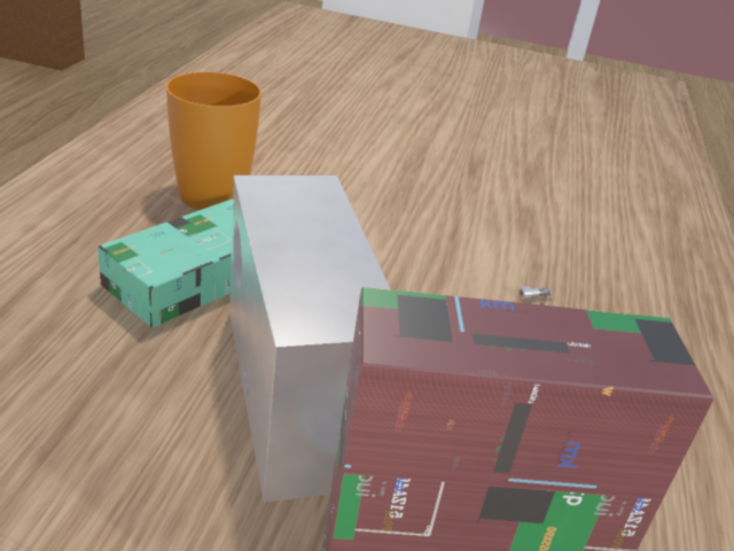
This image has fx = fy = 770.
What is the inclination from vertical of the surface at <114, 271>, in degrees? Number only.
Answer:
0
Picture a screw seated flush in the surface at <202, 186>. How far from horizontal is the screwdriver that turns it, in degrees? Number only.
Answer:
8
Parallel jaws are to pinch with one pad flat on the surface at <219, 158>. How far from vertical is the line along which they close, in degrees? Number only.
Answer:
84
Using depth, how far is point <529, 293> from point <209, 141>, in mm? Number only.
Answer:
332
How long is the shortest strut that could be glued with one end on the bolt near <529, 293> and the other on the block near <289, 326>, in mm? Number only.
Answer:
190
